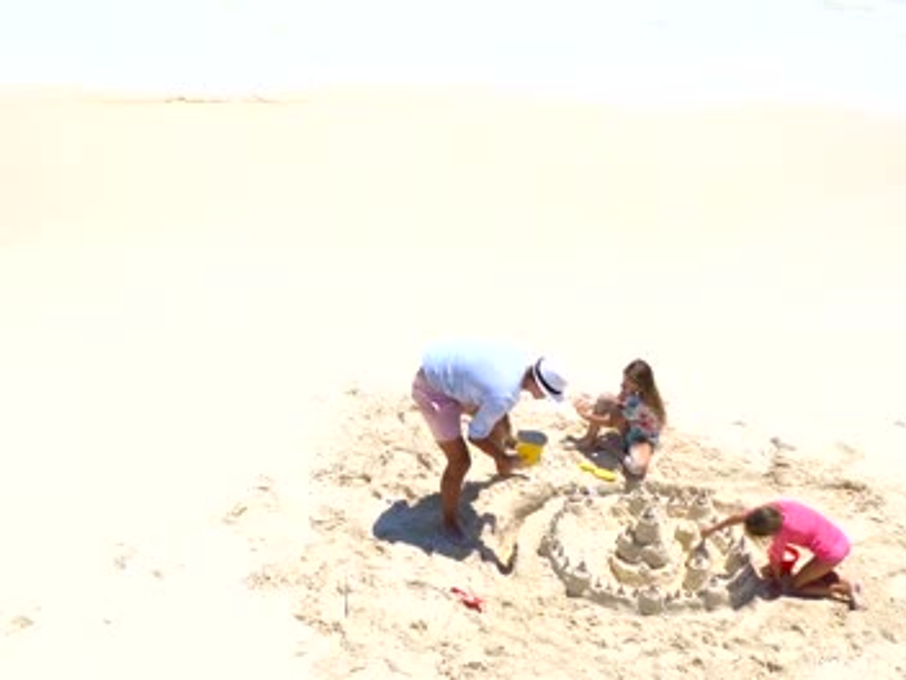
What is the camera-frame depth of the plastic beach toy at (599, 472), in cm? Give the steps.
Edge pixels: (578, 465), (618, 479)
Physical span across the line of sight ≈ 20.1 cm
Span in pixels = √((618 − 578)² + (479 − 465)²) = 42 px
Focal length ≈ 1220 px
Distance from the camera = focal length × physical span ÷ span in pixels = 1220 × 20.1 ÷ 42 = 583.9 cm
